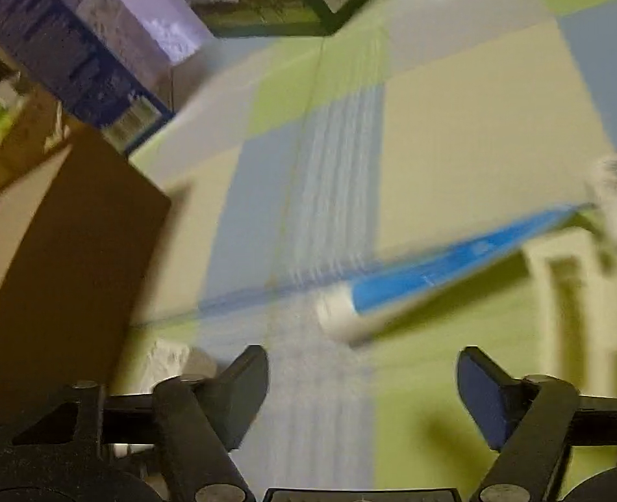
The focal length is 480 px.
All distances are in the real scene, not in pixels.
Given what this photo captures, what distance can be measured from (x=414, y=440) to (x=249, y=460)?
0.334 ft

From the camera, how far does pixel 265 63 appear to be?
1.703ft

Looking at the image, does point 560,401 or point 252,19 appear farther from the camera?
point 252,19

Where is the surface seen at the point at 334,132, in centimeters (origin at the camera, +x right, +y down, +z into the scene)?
(1.9, -9.3, 37.7)

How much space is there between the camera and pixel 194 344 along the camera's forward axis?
34.1 centimetres

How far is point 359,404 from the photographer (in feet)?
0.798

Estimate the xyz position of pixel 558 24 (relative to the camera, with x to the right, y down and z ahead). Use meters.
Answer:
(0.183, -0.170, 0.300)

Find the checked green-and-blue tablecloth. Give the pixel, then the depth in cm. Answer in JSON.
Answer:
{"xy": [467, 116], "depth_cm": 30.4}

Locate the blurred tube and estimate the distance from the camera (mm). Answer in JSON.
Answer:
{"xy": [441, 278], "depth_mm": 225}

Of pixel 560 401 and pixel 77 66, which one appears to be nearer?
pixel 560 401

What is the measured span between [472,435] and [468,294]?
0.073m

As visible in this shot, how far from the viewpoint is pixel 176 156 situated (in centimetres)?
51.4

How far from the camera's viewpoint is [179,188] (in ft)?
1.552

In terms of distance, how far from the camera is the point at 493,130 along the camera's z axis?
0.286 metres

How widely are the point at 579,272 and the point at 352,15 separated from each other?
391 mm

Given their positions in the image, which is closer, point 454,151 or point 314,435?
point 314,435

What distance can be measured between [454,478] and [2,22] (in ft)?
1.937

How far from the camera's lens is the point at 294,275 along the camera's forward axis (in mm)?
319

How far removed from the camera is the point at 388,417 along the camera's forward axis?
9.07 inches
